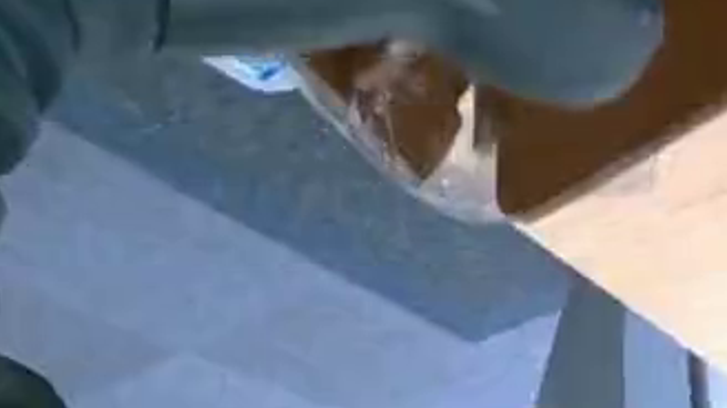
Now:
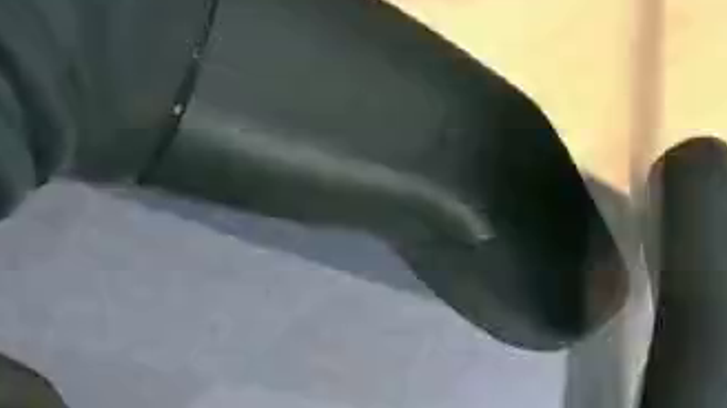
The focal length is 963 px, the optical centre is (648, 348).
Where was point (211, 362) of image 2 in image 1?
[180, 332]
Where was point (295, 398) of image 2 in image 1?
[256, 381]
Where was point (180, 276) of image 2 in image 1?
[167, 245]
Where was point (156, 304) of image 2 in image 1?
[137, 268]
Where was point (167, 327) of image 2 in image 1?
[143, 291]
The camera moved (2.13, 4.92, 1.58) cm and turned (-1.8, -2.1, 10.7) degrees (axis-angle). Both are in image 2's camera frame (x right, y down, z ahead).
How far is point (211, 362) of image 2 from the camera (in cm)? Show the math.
In image 1: (180, 332)
Lens distortion: small
Corrected for the turn = (180, 332) rotated by (1.8, 2.1, -10.7) degrees = (225, 385)
Disparity in y = 385 - 362 = 23 px
Pixels from centre = 385 - 348 = 37 px
Depth = (focal length * move down - pixels from centre * move ahead) / disparity = (963 * 4.92 - 37 * 1.58) / 23 = (4737.96 - 58.46) / 23 = 4679.5 / 23 = 203.5 cm
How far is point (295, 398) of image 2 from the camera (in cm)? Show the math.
In image 1: (256, 381)
Lens distortion: small
Corrected for the turn = (256, 381) rotated by (1.8, 2.1, -10.7) degrees = (307, 418)
Disparity in y = 418 - 398 = 20 px
Pixels from centre = 418 - 348 = 70 px
Depth = (focal length * move down - pixels from centre * move ahead) / disparity = (963 * 4.92 - 70 * 1.58) / 20 = (4737.96 - 110.6) / 20 = 4627.36 / 20 = 231.4 cm
